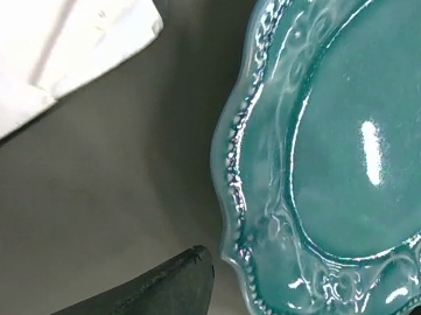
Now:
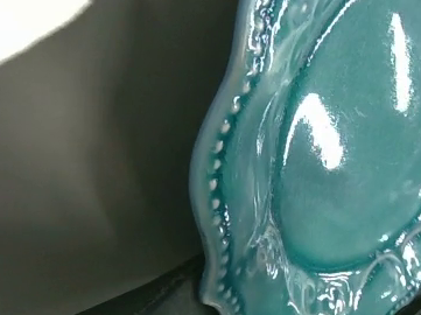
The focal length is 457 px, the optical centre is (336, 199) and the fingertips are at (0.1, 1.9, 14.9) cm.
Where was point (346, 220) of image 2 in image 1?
[357, 217]
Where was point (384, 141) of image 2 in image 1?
[389, 149]
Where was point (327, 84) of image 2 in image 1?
[329, 96]
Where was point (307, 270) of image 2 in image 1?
[319, 255]
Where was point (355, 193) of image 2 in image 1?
[364, 193]
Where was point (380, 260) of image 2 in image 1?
[393, 259]
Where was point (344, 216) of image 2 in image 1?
[355, 212]
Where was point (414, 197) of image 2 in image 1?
out of view
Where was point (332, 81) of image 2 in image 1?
[334, 93]
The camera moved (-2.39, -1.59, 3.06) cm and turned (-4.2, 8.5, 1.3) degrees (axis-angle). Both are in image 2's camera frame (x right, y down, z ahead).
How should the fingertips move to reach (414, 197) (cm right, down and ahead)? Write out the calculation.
In image 1: out of view, so can't triangulate
Depth by eye ≈ 22.1 cm
Right of the camera = (x − centre x) × depth / focal length = (414 − 336) × 22.1 / 457 = 3.8 cm
Down from the camera = (y − centre y) × depth / focal length = (197 − 199) × 22.1 / 457 = -0.1 cm
From the fingertips = (right, down, depth) − fingertips = (3.8, -0.1, 22.1) − (0.1, 1.9, 14.9) = (3.7, -2.0, 7.2) cm
Would the fingertips close on that exact spot? no
